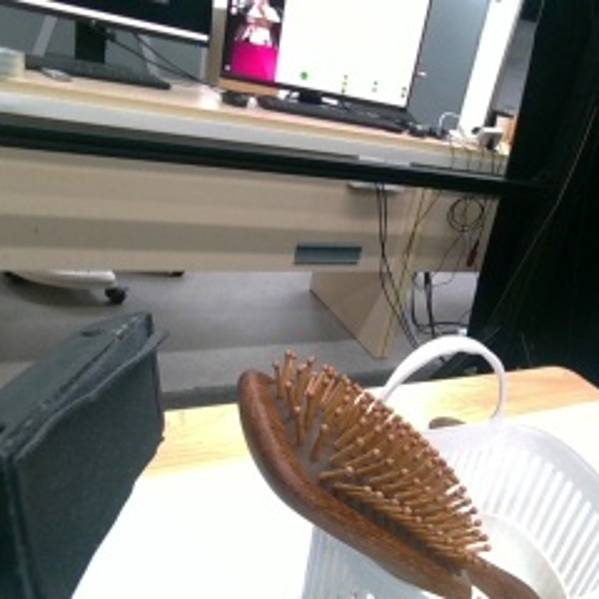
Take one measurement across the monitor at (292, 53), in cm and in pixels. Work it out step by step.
Physical size ≈ 61.1 cm
Edges: (223, 53), (418, 53)
Size in the image = 418 - 223 = 195 px
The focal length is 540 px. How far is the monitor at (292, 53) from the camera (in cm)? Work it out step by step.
Depth = focal length * physical size / size in the image = 540 * 61.1 / 195 = 169.2 cm
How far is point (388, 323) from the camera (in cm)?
179.0
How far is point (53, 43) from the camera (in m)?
1.669
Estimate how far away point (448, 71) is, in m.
4.795
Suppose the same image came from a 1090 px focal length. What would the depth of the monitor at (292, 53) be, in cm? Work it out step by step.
Depth = focal length * physical size / size in the image = 1090 * 61.1 / 195 = 341.5 cm
